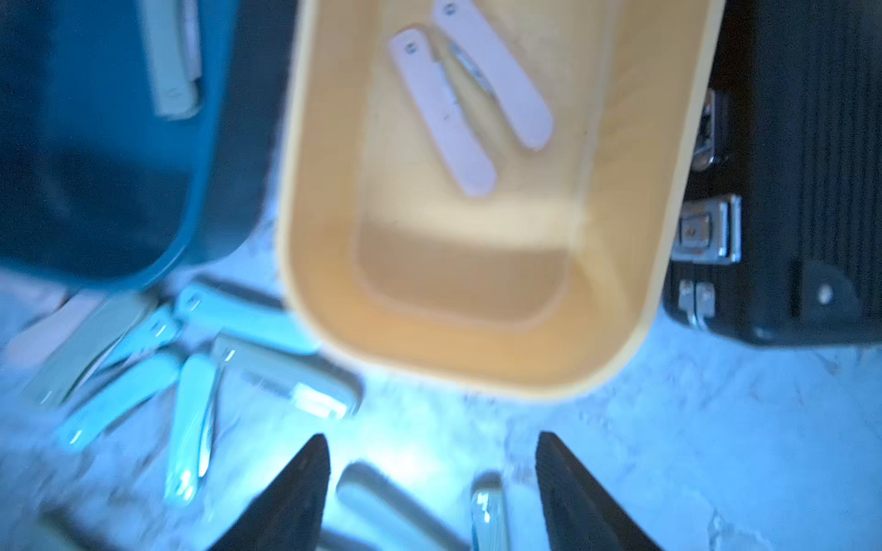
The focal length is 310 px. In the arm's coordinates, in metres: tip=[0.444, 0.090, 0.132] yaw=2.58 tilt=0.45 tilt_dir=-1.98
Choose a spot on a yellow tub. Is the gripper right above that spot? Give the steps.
Yellow tub: pixel (500, 293)
Where the gripper would land: (448, 356)
Error right in the image ≈ 0.032 m
Error up in the image ≈ 0.038 m
Image right, in the arm's axes = (cos(yaw), sin(yaw)) = (cos(2.58), sin(2.58)) = (-0.846, 0.533)
Image up, in the arm's axes = (-sin(yaw), cos(yaw)) = (-0.533, -0.846)
Move = error right × image right + error up × image up = 0.032 × (-0.846, 0.533) + 0.038 × (-0.533, -0.846) = (-0.047, -0.015) m
New position = tip + move = (0.444, 0.090) + (-0.047, -0.015) = (0.397, 0.075) m
Distance to move = √((-0.047)² + (-0.015)²) = 0.049 m
Lined up (within 0.02 m)? 0.049 ≥ 0.02, so no
